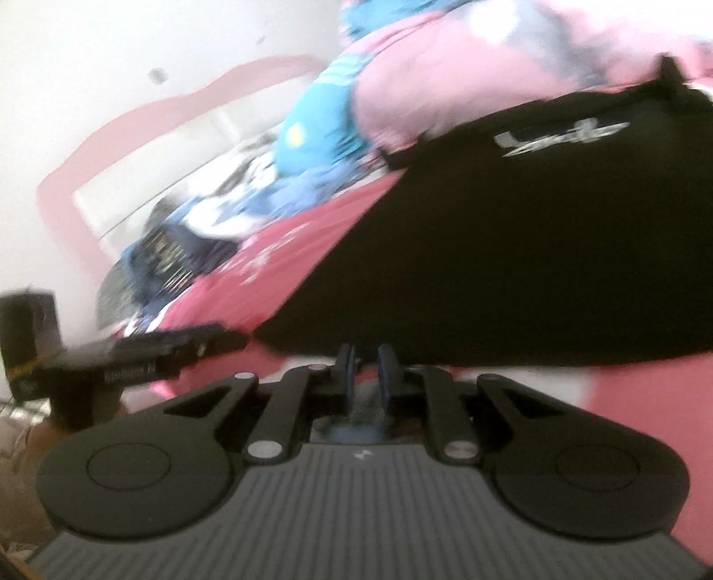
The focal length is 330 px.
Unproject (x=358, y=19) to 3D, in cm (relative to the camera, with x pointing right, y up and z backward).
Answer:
(-1.4, 72.3, -72.4)

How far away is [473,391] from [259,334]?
247mm

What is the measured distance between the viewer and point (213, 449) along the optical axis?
5.4cm

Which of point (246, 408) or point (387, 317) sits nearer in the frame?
point (246, 408)

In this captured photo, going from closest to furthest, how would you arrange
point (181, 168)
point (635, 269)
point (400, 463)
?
point (400, 463) < point (635, 269) < point (181, 168)

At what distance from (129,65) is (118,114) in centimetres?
26.7

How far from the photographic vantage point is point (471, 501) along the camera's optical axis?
45mm

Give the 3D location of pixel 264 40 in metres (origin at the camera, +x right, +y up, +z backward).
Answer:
(-0.543, 1.312, -1.433)

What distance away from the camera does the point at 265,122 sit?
134.6cm

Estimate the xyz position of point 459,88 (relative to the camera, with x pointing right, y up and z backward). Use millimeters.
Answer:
(157, 312, -464)

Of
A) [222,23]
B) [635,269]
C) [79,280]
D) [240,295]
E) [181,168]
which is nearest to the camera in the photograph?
[635,269]

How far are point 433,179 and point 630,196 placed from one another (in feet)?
0.841

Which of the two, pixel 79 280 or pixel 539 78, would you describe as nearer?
pixel 539 78

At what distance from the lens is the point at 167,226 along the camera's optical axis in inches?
24.14

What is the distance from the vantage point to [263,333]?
29.1 cm

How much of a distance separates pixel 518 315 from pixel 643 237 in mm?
98

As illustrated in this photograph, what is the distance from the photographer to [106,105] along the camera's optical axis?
86.7 centimetres

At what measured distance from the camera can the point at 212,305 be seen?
414 mm

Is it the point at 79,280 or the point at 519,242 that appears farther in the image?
the point at 79,280

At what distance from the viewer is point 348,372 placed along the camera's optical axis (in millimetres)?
102

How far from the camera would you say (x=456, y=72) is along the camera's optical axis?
1.499 feet

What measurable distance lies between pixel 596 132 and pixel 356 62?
0.479 metres

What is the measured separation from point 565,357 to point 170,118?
141.3 centimetres
